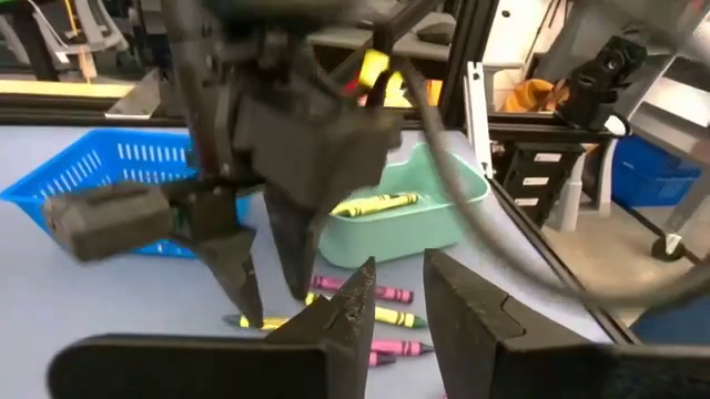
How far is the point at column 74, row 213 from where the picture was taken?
approx. 122 mm
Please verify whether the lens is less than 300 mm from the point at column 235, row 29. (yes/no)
yes
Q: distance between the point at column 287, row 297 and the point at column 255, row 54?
approx. 168 mm
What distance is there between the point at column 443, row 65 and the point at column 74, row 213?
approx. 726 mm
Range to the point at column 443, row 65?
approx. 733 mm
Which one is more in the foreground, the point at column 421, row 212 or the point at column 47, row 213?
the point at column 47, row 213
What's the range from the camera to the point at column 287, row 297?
approx. 260 mm
